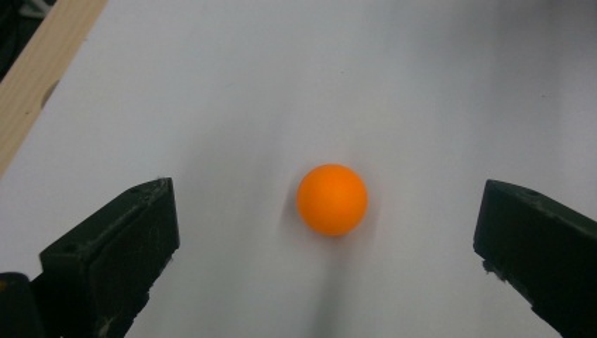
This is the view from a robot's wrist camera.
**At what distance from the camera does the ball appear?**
15.9 cm.

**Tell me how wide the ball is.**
3.9 cm.

